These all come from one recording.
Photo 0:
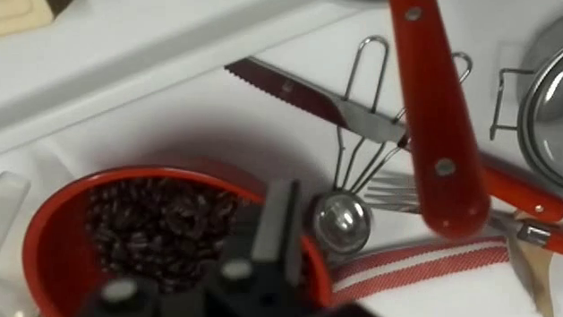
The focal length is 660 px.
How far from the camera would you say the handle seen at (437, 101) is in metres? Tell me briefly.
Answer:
Roughly 0.163 m from the viewpoint.
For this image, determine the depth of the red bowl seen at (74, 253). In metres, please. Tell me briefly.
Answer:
It's roughly 0.392 m from the lens.
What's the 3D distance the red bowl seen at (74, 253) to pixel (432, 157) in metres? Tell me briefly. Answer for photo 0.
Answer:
Close to 0.285 m.
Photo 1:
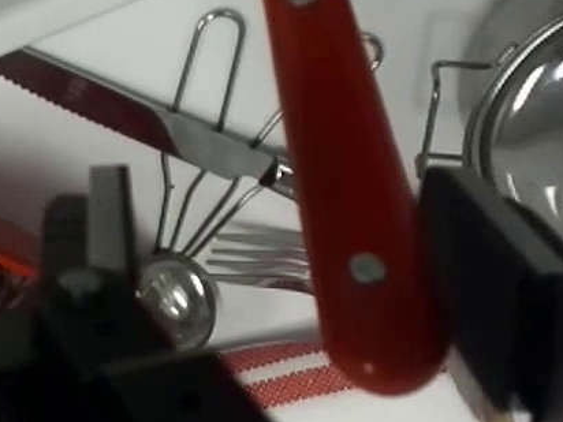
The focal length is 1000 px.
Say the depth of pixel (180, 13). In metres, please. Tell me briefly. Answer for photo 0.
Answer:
About 0.323 m.
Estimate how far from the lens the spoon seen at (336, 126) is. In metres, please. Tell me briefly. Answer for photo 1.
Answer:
0.156 m.
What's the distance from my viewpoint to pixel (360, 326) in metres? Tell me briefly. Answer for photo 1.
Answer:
I'd say 0.146 m.
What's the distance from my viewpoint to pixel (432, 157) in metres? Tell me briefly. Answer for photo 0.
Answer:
Approximately 0.159 m.
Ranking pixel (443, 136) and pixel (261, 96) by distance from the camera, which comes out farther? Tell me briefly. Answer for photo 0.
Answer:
Pixel (261, 96) is more distant.
